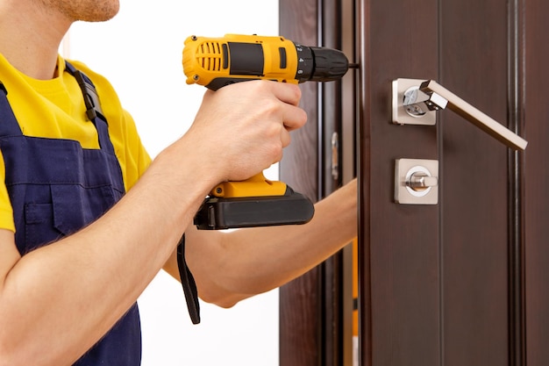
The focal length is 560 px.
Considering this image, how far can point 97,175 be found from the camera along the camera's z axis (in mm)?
902

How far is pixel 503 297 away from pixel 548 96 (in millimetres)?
314

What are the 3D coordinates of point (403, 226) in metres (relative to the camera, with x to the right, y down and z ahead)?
(0.18, 0.06, 0.78)

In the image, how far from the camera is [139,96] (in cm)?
144

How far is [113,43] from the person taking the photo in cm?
146

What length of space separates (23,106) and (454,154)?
0.63 metres

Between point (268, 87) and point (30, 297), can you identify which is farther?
point (268, 87)

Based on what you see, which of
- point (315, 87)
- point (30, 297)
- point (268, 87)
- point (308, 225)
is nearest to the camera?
point (30, 297)

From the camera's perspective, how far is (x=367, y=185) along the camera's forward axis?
0.77m

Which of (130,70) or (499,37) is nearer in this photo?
(499,37)

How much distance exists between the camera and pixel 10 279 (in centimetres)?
59

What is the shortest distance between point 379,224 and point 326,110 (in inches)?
23.0

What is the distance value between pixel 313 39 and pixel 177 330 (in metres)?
0.79

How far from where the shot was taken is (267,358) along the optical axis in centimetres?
139

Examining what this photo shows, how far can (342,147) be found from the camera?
4.23ft

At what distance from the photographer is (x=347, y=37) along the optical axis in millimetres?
1260

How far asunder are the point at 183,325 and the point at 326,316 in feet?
1.21

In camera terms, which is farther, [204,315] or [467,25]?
[204,315]

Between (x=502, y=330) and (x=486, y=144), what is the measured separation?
0.28 meters

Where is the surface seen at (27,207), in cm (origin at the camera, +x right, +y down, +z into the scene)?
(-33, 3, 76)

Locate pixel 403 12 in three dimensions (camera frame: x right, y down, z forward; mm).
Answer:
(181, -238, 785)

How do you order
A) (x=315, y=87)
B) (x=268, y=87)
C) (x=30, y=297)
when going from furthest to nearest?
(x=315, y=87)
(x=268, y=87)
(x=30, y=297)

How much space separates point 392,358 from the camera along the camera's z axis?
2.53 feet
